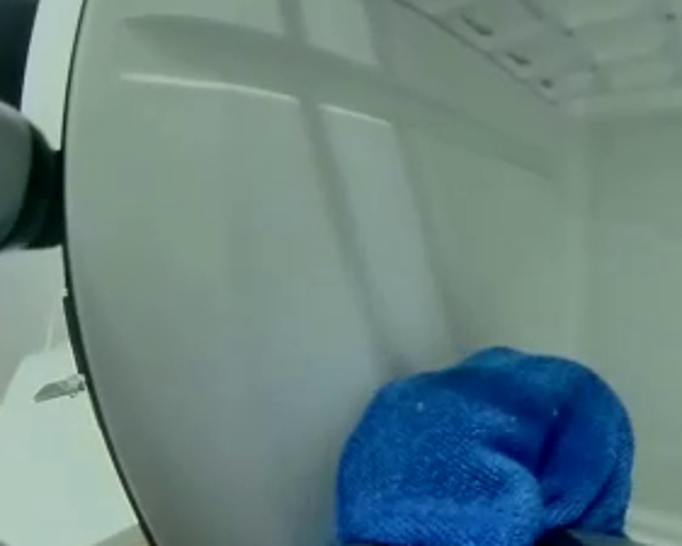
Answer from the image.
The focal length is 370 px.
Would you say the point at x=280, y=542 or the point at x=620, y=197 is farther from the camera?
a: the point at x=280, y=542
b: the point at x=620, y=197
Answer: b
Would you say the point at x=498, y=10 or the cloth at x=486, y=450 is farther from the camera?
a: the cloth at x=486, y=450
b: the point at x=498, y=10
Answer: b
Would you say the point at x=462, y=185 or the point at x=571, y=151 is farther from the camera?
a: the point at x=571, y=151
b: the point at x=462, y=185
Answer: a
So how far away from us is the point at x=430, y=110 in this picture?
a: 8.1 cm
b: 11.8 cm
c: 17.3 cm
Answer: b
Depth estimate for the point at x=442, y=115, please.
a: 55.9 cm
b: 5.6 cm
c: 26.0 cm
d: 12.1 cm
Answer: d
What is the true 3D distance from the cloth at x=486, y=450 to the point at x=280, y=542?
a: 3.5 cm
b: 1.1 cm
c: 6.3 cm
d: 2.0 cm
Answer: c
